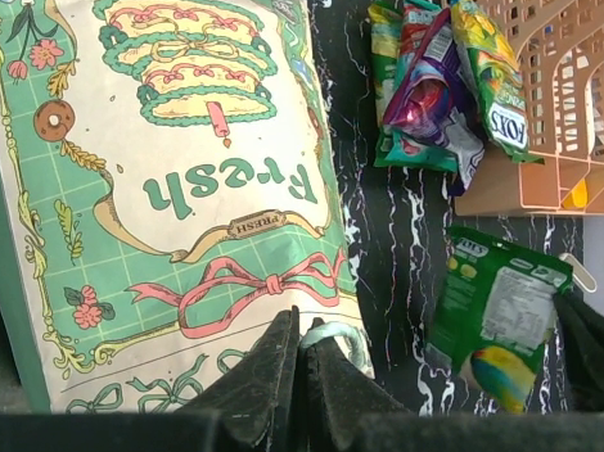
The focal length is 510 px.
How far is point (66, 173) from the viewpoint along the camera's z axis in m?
0.229

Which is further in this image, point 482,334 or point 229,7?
point 482,334

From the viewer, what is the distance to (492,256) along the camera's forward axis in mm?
479

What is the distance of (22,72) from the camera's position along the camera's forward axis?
242 mm

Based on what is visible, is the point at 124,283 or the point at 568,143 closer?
the point at 124,283

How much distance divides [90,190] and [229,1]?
137mm

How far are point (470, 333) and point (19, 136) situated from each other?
42.4 centimetres

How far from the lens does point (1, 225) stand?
233 mm

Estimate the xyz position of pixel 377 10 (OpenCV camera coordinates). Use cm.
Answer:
(7.8, -22.2, 53.3)

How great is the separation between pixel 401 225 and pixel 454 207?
0.096m

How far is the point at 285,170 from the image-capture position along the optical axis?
9.83 inches

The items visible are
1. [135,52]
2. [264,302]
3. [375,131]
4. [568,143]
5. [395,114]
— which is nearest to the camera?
[264,302]

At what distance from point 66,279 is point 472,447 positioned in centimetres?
21.9

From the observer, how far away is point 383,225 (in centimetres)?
54.0

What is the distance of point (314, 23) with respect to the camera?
0.508 meters

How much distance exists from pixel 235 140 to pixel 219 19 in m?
0.078

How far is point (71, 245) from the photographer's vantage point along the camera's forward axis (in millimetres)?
221

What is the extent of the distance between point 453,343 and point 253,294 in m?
0.361

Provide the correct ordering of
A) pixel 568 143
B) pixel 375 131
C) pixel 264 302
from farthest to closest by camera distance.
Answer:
pixel 568 143
pixel 375 131
pixel 264 302

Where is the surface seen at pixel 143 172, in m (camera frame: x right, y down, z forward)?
(-0.071, -0.024, 0.229)

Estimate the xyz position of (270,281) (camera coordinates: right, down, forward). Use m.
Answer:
(-0.014, 0.024, 0.218)

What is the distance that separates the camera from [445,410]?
574mm

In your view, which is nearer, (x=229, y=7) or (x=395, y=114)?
(x=229, y=7)
